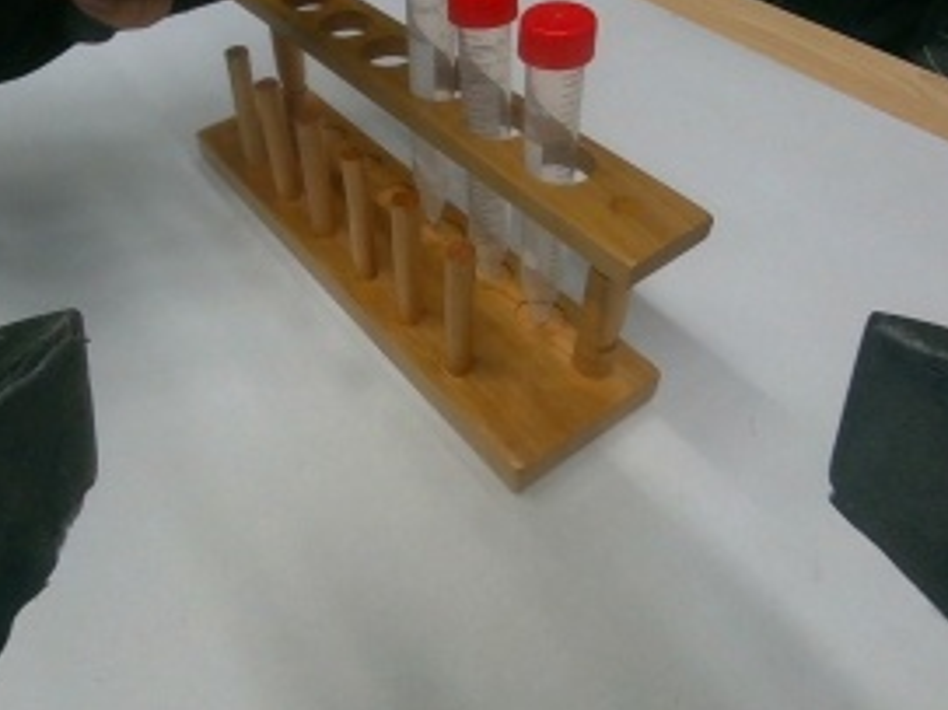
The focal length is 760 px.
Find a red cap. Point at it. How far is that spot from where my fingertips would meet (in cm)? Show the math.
Where the fingertips would meet: pixel (443, 340), depth ≈ 11.2 cm
Red cap: pixel (557, 26), depth ≈ 20.3 cm
Forward = object depth − fingertip depth = 20.3 − 11.2 = 9.1 cm
Right of the fingertips ≈ 3.8 cm
Down from the fingertips ≈ -7.9 cm
Distance = √(forward² + right² + down²) = √(9.1² + 3.8² + (-7.9)²) = 12.6 cm
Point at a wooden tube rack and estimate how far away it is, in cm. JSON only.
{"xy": [550, 375], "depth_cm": 26.8}
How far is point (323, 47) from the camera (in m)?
0.297
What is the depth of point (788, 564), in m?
0.233
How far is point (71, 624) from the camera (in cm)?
22.8
